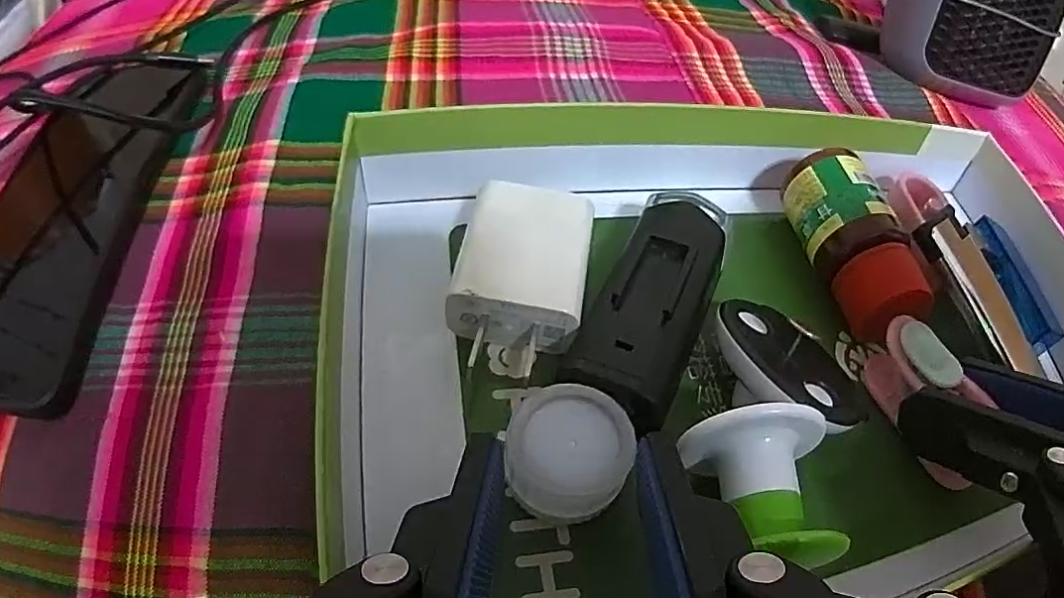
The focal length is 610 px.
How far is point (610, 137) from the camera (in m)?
0.18
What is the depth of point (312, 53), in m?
0.23
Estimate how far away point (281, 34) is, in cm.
24.7
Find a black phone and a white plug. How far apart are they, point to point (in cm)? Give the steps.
Black phone: pixel (50, 235), depth ≈ 15.0 cm
White plug: pixel (518, 285), depth ≈ 14.3 cm
Gap across the image ≈ 16.2 cm
Depth gap = 15.0 − 14.3 = 0.7 cm
Total distance = √(gap across the image² + depth gap²) = √(16.2² + 0.7²) = 16.2 cm
